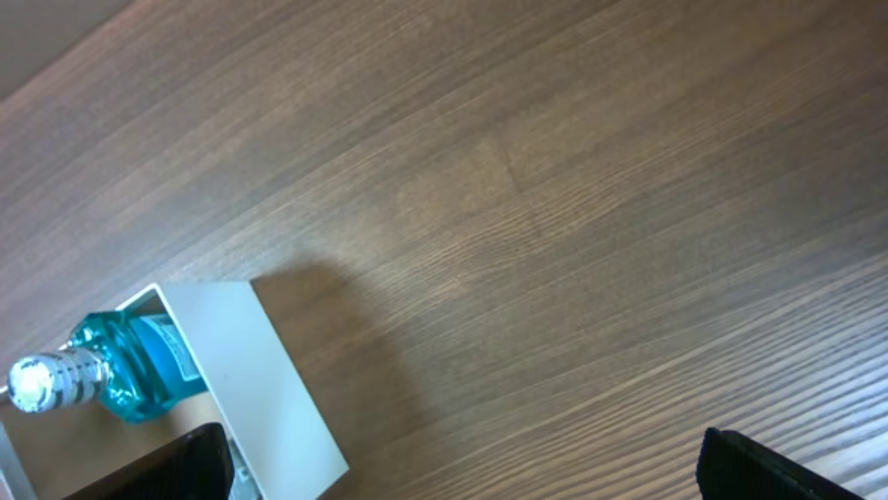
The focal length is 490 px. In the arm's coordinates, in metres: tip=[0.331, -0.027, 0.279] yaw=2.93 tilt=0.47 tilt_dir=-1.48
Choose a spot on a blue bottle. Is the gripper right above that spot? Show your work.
Blue bottle: pixel (125, 363)
Where the gripper would land: (536, 321)
Error right in the image ≈ -0.250 m
Error up in the image ≈ -0.020 m
Image right, in the arm's axes = (cos(yaw), sin(yaw)) = (cos(2.93), sin(2.93)) = (-0.978, 0.210)
Image up, in the arm's axes = (-sin(yaw), cos(yaw)) = (-0.210, -0.978)
Move = error right * image right + error up * image up = -0.250 * (-0.978, 0.210) + (-0.020) * (-0.210, -0.978) = (0.249, -0.033) m
New position = tip + move = (0.331, -0.027) + (0.249, -0.033) = (0.580, -0.060) m
Distance to move = sqrt(0.249^2 + (-0.033)^2) = 0.251 m
Lined up (within 0.02 m)? 0.251 >= 0.02, so no
